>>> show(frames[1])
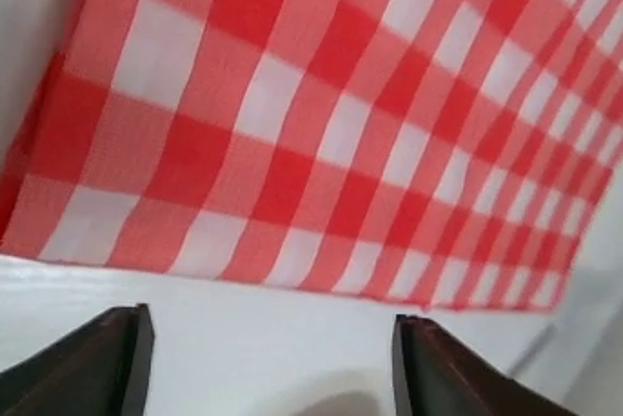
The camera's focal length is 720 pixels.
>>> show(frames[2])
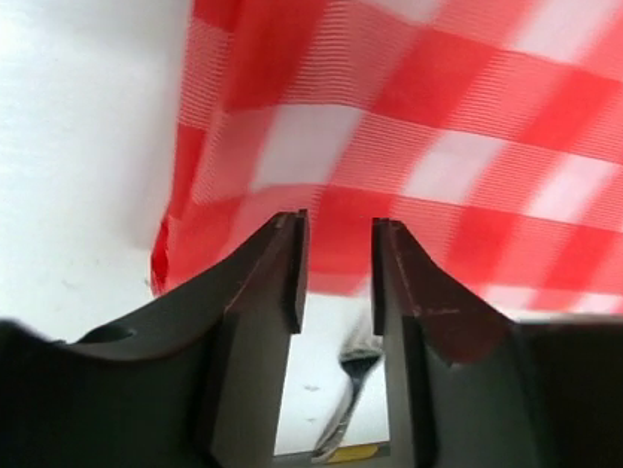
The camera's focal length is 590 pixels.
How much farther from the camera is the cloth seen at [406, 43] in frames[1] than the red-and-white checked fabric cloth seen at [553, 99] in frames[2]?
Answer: 12.9 cm
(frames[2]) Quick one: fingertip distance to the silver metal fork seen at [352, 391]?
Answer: 20.6 cm
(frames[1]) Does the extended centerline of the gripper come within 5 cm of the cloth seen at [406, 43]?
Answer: no
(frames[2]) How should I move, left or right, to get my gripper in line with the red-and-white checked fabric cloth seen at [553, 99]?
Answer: right
